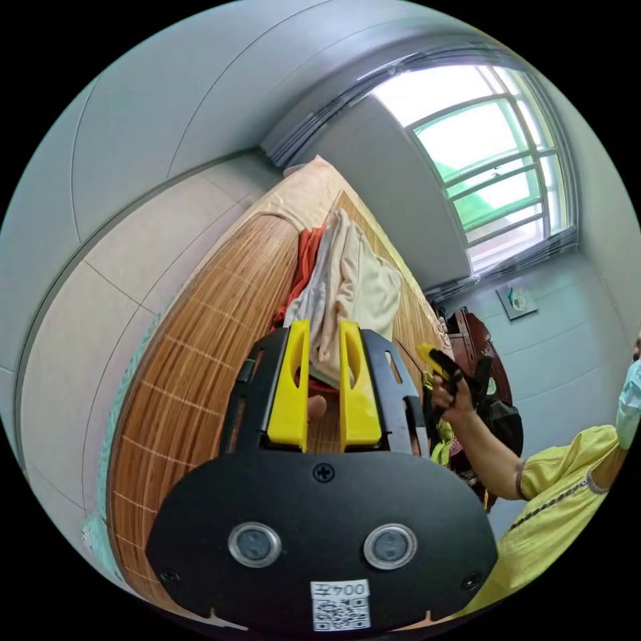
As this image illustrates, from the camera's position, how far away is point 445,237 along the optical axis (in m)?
1.72

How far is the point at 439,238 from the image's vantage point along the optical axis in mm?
1750

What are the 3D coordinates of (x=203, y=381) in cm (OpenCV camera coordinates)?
(-14.7, 6.8, 20.2)

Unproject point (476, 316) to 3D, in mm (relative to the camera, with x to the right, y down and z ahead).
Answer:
(2063, -138, 2022)

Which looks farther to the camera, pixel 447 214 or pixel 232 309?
pixel 447 214

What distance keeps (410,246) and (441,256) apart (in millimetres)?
429

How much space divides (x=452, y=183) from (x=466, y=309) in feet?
5.29

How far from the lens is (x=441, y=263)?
202.0 cm

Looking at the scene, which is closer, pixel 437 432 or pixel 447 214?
pixel 437 432

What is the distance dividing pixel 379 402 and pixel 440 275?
2.69 meters

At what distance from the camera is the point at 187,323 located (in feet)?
0.66

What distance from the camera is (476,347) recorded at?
1.77m

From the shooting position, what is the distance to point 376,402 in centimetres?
7.3

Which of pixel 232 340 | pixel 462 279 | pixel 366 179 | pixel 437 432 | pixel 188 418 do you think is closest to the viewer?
pixel 188 418

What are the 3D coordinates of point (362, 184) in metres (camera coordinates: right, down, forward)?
(0.383, -1.349, 1.478)

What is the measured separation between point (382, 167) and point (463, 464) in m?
2.29

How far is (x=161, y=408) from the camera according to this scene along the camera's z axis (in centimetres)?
15.1

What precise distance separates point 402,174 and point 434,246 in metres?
0.91

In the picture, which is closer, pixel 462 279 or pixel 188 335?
pixel 188 335

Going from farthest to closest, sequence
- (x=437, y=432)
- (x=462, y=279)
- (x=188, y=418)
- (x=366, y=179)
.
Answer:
(x=462, y=279)
(x=366, y=179)
(x=437, y=432)
(x=188, y=418)

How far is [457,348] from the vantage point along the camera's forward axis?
1.83 m

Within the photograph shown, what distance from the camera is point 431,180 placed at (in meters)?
1.27

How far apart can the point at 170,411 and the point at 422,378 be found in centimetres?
95.3
